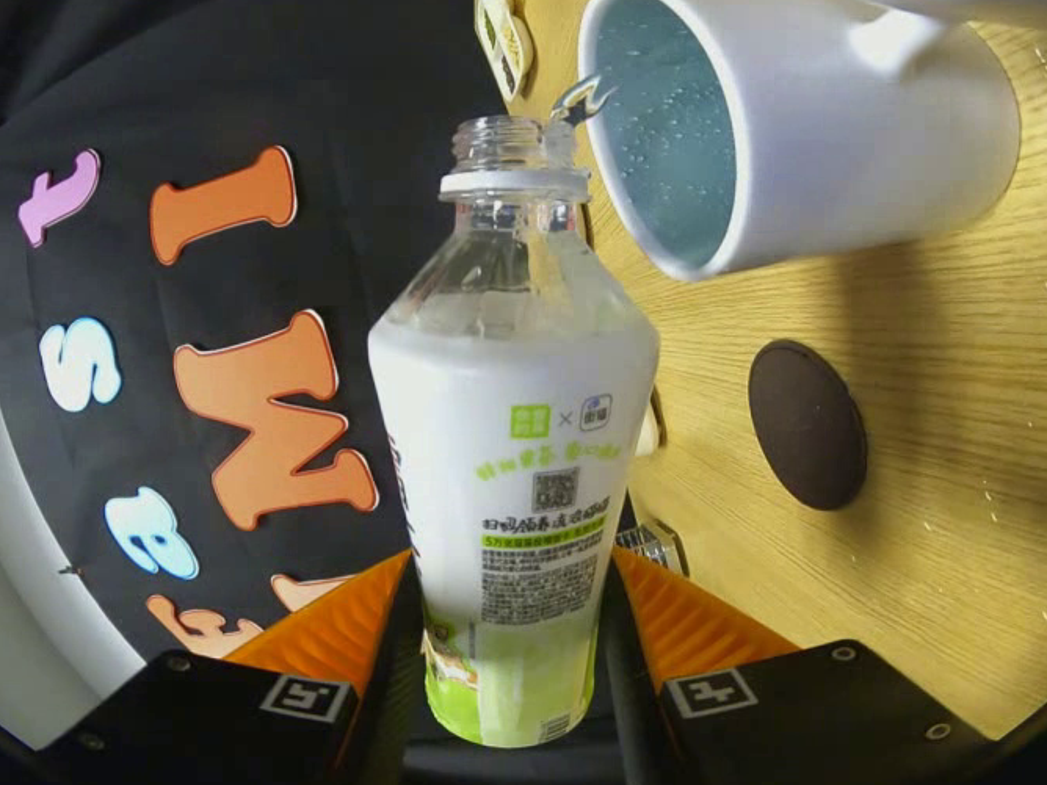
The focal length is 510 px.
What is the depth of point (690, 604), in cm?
10.2
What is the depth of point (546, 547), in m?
0.094
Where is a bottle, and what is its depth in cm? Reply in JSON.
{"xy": [516, 339], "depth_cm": 8.3}
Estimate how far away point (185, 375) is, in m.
0.715
